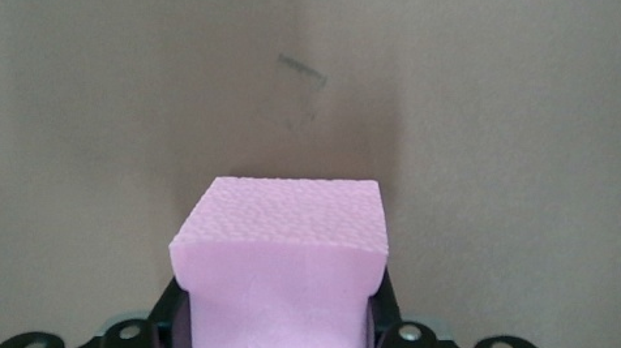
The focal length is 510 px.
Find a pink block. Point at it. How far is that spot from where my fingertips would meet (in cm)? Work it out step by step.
Where the fingertips would meet: pixel (282, 307), depth ~ 16.4 cm
Pink block: pixel (279, 260), depth ~ 13.3 cm
Ahead = object depth - fingertip depth = 13.3 - 16.4 = -3.1 cm
Right of the fingertips ~ 0.1 cm
Down from the fingertips ~ -2.4 cm
Straight-line distance = sqrt(ahead**2 + right**2 + down**2) = sqrt((-3.1)**2 + 0.1**2 + (-2.4)**2) = 3.9 cm
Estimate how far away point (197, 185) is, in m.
0.194
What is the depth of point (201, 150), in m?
0.193
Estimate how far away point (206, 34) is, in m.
0.188
